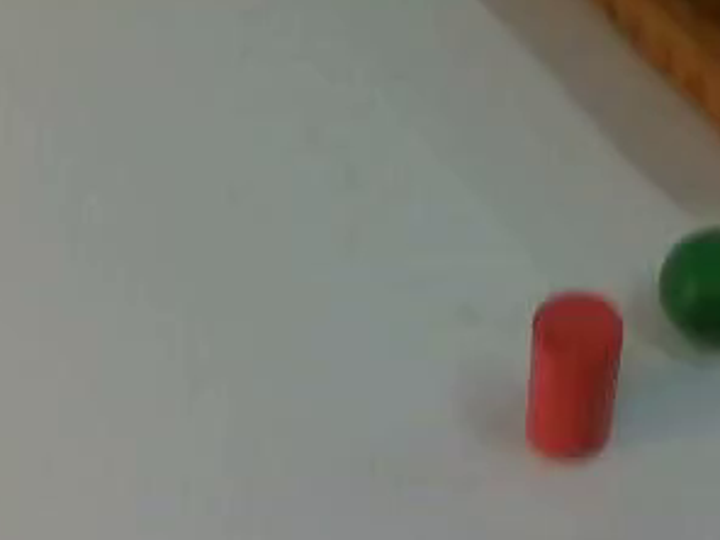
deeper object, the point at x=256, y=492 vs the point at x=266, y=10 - The point at x=266, y=10.
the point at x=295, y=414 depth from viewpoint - 519 mm.
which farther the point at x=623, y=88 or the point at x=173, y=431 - The point at x=623, y=88.
